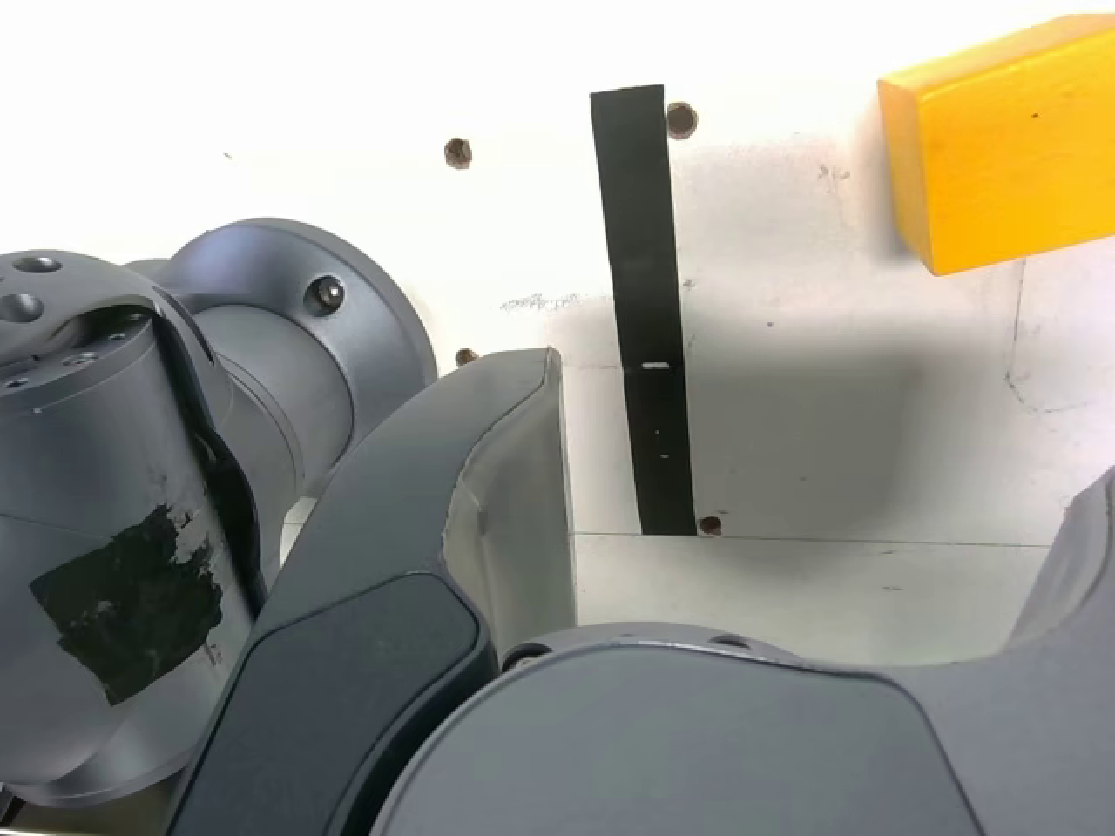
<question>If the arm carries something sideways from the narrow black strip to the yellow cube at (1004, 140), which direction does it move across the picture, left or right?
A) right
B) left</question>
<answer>A</answer>
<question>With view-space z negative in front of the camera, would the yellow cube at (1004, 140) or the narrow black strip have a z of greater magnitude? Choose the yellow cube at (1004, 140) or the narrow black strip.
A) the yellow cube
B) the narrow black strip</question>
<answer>B</answer>
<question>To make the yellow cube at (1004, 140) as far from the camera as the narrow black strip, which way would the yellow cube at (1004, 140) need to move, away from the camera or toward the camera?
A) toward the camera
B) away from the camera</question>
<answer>B</answer>
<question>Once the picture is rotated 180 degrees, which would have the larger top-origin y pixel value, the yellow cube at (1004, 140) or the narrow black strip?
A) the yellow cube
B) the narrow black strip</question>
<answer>A</answer>
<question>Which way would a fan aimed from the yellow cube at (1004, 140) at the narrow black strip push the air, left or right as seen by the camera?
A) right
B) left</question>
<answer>B</answer>
